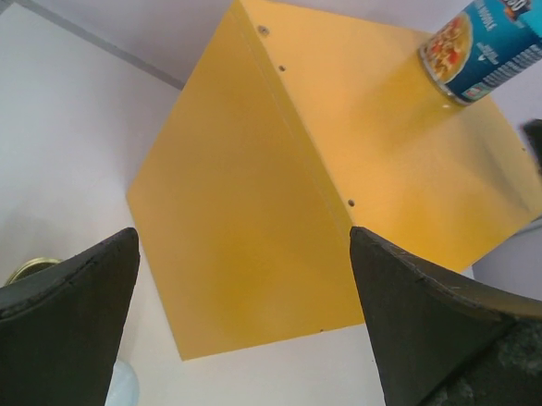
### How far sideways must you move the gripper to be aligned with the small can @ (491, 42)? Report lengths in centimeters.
right: 22.3 cm

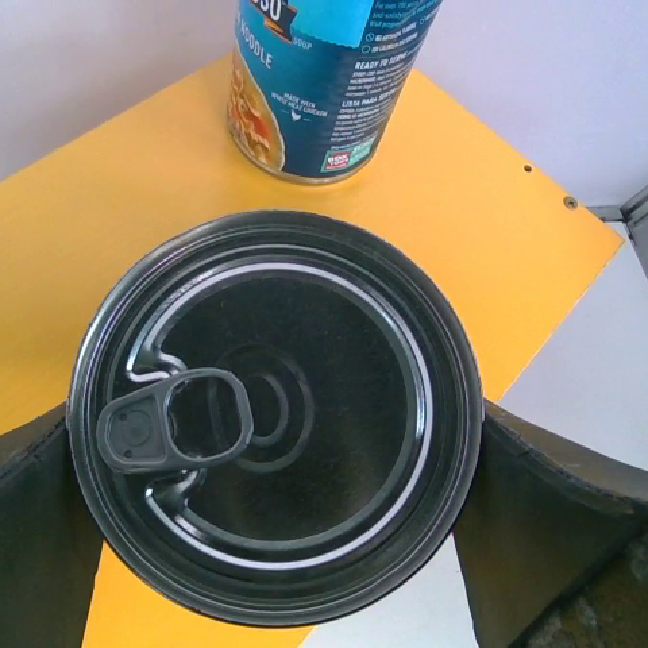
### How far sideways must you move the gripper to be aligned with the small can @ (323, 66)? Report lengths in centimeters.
right: 1.8 cm

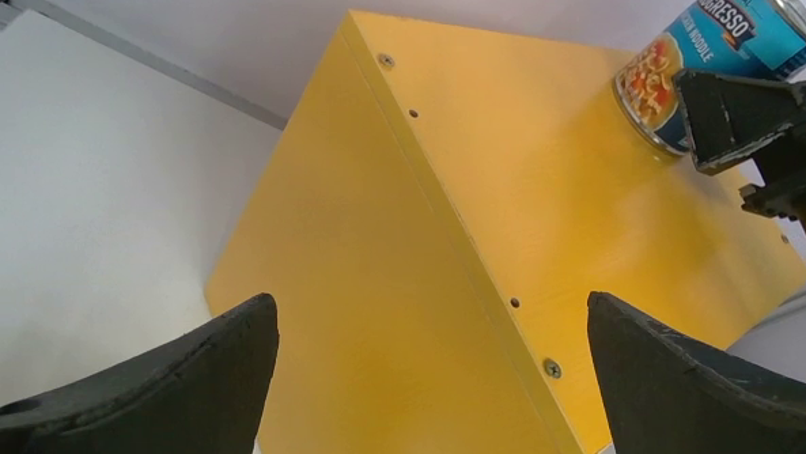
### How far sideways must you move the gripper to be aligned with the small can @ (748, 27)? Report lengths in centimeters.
right: 19.6 cm

